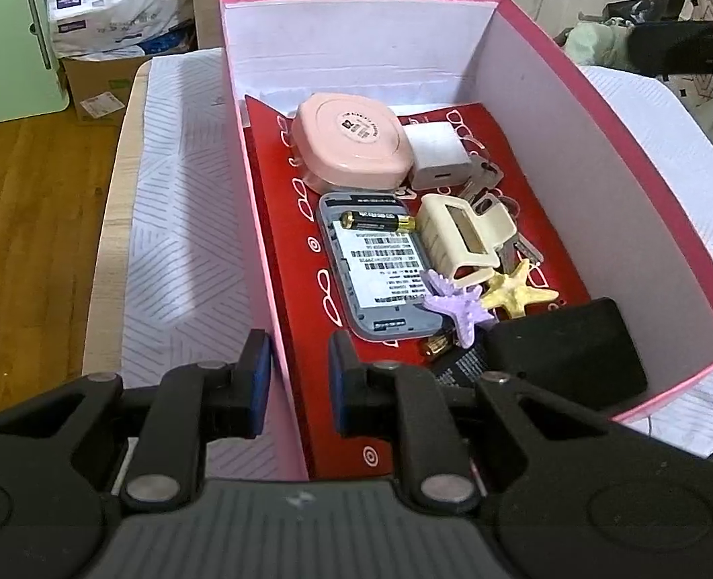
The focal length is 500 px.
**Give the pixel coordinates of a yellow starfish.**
column 519, row 288

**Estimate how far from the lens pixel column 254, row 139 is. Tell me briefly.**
Estimated at 314 mm.

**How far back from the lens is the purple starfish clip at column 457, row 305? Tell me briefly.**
Depth: 264 mm.

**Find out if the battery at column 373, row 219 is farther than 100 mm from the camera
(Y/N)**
Y

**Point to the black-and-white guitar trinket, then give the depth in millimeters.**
I can't spot any black-and-white guitar trinket.

